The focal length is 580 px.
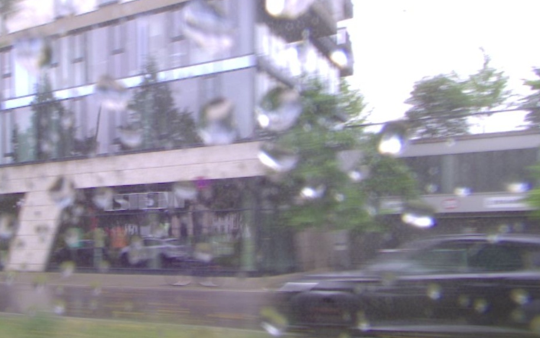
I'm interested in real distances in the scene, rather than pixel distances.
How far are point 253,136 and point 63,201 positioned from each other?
8.69 meters

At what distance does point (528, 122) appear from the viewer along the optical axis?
33.1 meters

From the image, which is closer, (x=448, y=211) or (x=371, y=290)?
(x=371, y=290)

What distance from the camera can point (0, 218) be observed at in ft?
81.0

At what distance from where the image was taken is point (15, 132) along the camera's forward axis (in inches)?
980

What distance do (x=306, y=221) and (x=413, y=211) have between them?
11.0m

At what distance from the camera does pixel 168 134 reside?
21963mm

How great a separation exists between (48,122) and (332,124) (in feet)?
39.4

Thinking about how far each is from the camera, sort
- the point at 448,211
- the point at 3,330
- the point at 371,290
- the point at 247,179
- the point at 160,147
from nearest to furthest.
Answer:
the point at 3,330 < the point at 371,290 < the point at 247,179 < the point at 160,147 < the point at 448,211

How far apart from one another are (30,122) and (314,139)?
13.3m

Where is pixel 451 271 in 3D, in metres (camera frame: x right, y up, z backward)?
(2.18, -1.23, -7.55)

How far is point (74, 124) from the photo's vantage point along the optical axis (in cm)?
2367

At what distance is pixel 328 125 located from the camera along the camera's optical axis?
20666 mm

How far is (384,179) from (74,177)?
41.8 feet

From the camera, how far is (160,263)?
22478 mm

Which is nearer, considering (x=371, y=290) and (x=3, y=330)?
(x=3, y=330)

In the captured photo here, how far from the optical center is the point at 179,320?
6.64 metres

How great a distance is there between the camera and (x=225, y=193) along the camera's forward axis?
28.1 meters

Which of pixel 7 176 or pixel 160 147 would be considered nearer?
pixel 160 147

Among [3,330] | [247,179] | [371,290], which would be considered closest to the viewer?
[3,330]

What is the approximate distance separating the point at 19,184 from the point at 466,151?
20003mm

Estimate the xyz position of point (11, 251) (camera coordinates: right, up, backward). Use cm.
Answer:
(-1142, -339, -2406)

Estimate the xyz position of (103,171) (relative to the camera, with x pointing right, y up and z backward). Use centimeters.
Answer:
(-664, -5, -2266)
